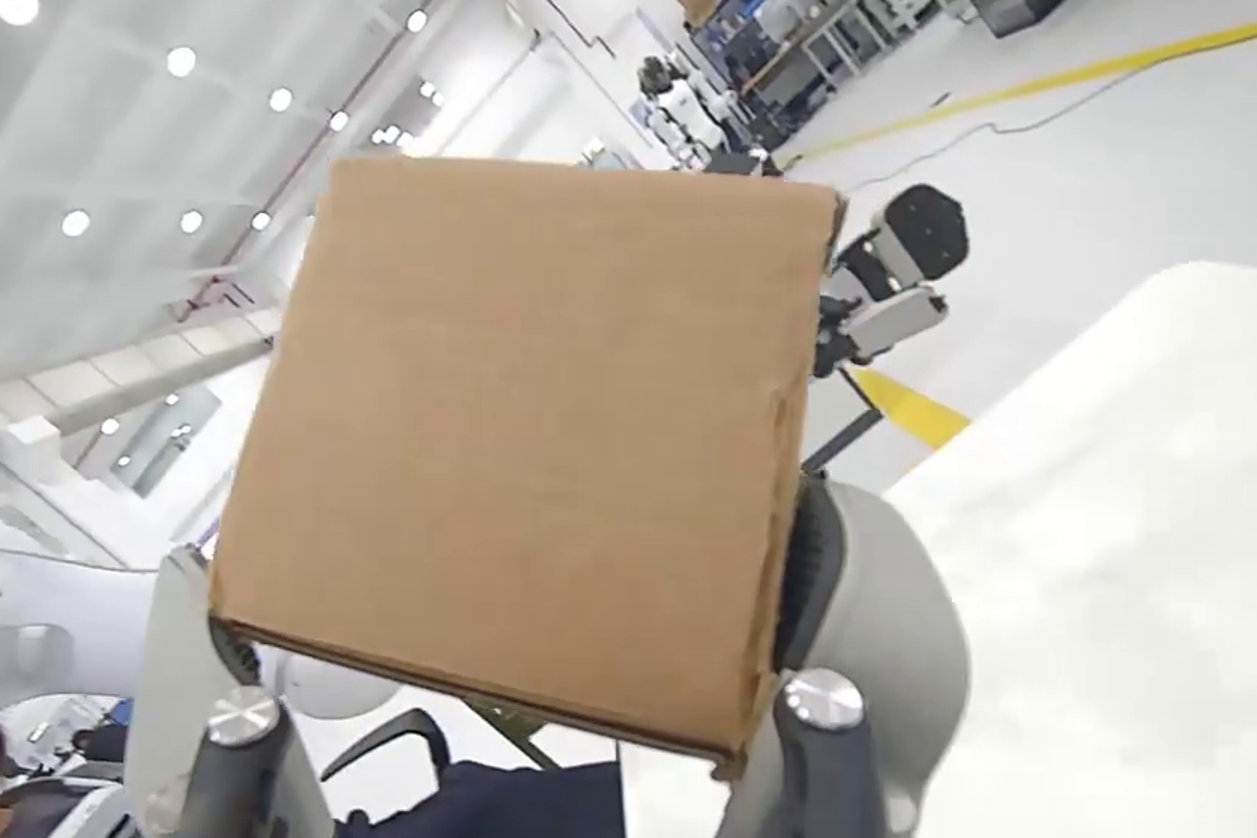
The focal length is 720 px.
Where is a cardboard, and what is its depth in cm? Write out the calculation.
Location: (524, 452)
Endpoints: (260, 397), (796, 479)
Size in the image = √((796 - 260)² + (479 - 397)²) = 542 px
Actual size ≈ 7.7 cm
Distance from the camera = focal length · actual size / size in the image = 720 · 7.7 / 542 = 10.2 cm
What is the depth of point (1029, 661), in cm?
39.0
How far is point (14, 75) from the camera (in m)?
4.275
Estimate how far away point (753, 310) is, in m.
0.095
